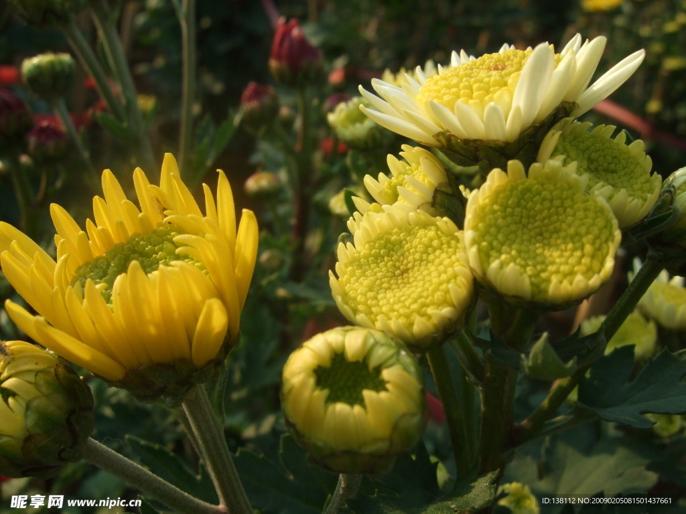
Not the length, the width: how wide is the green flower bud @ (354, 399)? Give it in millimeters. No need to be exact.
20 mm
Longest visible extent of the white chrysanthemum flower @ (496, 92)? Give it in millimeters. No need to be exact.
41 mm
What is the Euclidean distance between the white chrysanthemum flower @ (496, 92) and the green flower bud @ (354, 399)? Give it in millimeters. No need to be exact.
50 mm
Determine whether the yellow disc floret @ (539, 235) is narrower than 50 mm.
Yes
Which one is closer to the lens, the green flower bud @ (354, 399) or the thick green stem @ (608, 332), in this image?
The green flower bud
